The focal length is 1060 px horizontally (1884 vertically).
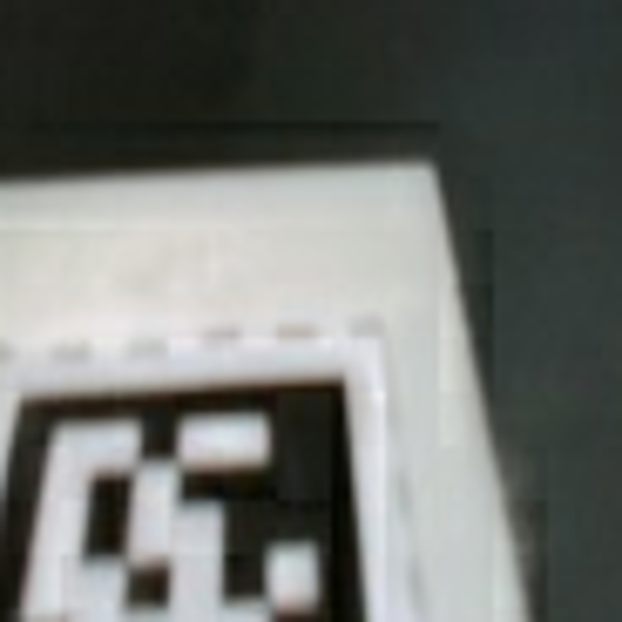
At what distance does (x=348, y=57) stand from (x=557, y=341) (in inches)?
1.43

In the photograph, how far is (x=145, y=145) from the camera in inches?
5.33

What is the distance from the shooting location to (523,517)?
151 millimetres

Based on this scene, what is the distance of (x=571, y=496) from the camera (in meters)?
0.150

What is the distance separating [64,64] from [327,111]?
0.033m

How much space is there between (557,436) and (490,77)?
0.031 meters

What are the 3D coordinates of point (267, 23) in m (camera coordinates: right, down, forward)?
(-0.005, -0.020, 0.131)

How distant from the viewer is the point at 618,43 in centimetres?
13.3

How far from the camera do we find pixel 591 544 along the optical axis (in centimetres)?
15.2

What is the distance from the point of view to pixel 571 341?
14.4 centimetres

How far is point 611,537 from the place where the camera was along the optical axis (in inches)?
5.97

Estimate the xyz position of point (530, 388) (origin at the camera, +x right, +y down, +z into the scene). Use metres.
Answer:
(0.030, 0.006, 0.145)

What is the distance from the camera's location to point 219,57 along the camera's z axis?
0.434ft

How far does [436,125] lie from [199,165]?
3.0 cm

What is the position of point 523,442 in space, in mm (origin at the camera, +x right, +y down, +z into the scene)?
(29, 10, 148)

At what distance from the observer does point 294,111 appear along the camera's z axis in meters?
0.134
